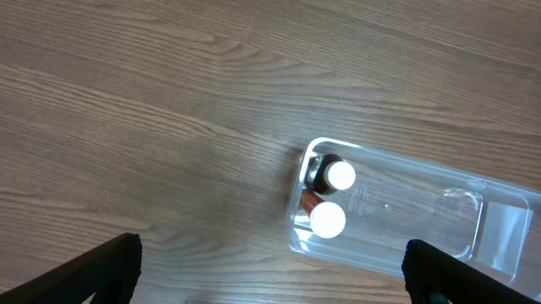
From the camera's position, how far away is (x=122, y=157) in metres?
0.382

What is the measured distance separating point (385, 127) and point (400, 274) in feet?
0.723

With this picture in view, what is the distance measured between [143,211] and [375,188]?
0.337 metres

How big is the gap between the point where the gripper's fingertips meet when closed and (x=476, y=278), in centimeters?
5.9

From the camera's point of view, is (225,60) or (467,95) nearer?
(225,60)

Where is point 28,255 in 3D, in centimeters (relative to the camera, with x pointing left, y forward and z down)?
(33.2, 37.0, 13.9)

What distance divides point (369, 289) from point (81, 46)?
54.4 cm

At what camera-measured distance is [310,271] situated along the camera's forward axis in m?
0.400

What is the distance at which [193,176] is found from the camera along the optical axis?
0.390 meters

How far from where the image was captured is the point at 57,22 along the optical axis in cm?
38.0

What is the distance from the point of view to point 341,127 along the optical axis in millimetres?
408

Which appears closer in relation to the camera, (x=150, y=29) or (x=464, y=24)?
(x=150, y=29)

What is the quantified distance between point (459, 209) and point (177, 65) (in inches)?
18.65

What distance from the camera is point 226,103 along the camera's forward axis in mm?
395

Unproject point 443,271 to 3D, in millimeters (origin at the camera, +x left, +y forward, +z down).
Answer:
(-47, 74, 32)

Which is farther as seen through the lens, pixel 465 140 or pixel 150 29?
pixel 465 140

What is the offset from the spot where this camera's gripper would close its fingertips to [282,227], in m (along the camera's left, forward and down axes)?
(-0.016, 0.302, 0.074)

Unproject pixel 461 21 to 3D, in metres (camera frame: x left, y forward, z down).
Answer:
(-0.298, 0.426, -0.207)

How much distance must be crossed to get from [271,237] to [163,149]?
19.9 cm

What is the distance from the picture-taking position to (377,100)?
1.354 feet

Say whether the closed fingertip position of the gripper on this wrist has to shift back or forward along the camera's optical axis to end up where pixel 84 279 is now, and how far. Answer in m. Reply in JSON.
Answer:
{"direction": "back", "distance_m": 0.028}

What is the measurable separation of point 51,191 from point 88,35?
0.731ft

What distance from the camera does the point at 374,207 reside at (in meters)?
0.409

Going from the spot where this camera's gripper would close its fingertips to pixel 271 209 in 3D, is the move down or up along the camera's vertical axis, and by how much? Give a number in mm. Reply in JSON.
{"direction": "down", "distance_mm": 48}

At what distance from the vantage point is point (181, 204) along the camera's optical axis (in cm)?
38.7
